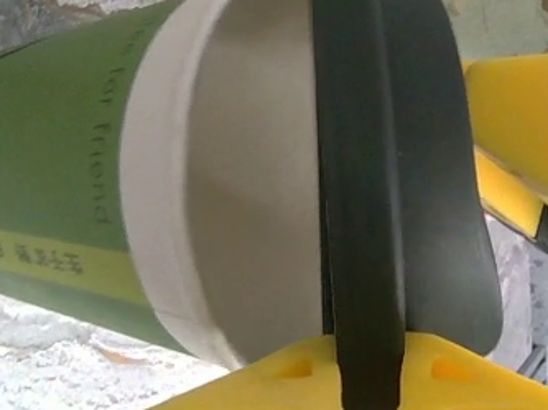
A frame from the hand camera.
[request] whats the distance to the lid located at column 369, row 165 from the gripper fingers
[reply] 35 millimeters
